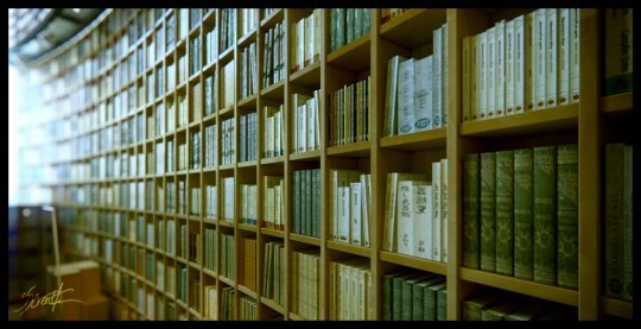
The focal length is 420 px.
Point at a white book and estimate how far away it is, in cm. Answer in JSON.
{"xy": [444, 209], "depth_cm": 83.2}
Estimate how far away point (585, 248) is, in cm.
65.4
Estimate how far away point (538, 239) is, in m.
0.711
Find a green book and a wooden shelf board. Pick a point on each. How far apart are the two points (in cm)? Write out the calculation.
Green book: at (567, 216), depth ≈ 68.3 cm
Wooden shelf board: at (521, 286), depth ≈ 72.0 cm
Difference across the image ≈ 13.6 cm
Depth difference = 72.0 - 68.3 = 3.7 cm
Straight-line distance = √(difference across the image² + depth difference²) = √(13.6² + 3.7²) = 14.1 cm
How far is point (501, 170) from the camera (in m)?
0.756
